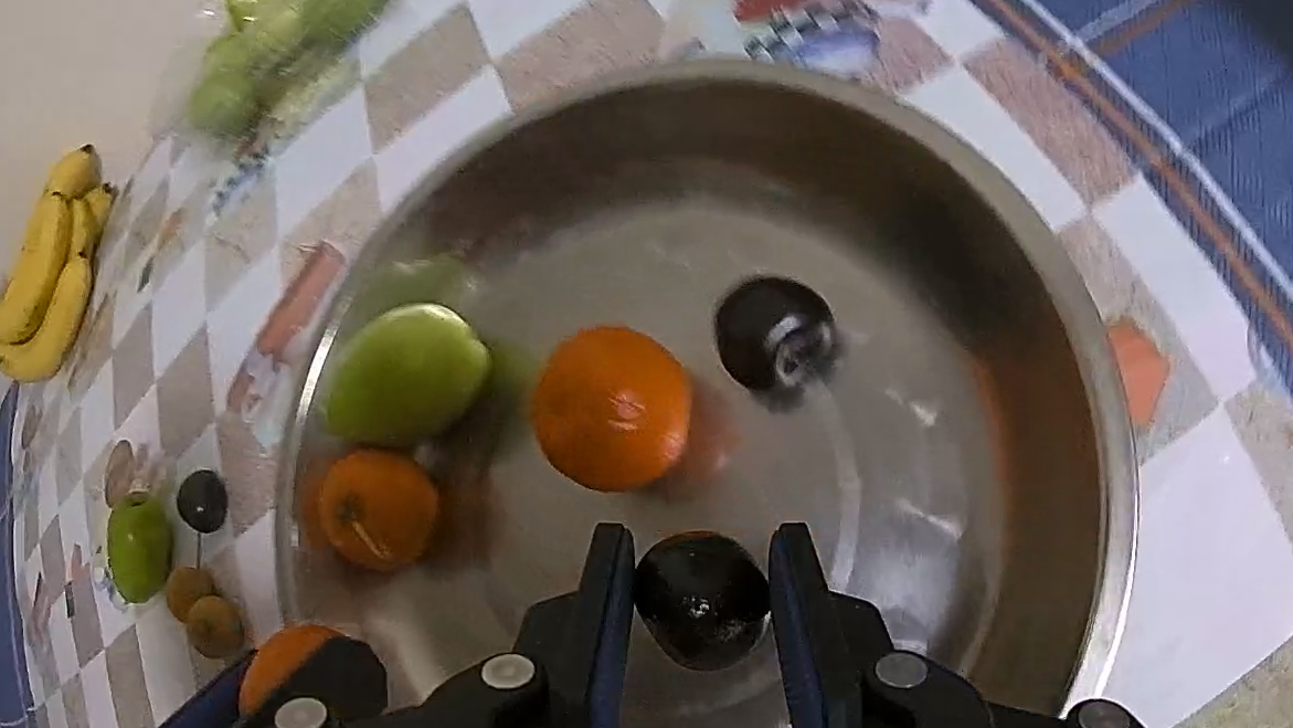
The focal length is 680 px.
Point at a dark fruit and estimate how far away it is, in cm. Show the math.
Location: (699, 586)
Edge pixels: (653, 636), (753, 561)
Apparent span = √((753 - 653)² + (636 - 561)²) = 125 px
Actual span ≈ 2.3 cm
Depth = focal length · actual span / apparent span = 680 · 2.3 / 125 = 12.5 cm
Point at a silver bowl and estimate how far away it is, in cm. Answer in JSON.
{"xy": [963, 481], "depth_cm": 15.0}
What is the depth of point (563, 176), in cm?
19.8
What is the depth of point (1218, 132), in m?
0.144
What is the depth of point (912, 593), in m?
0.148
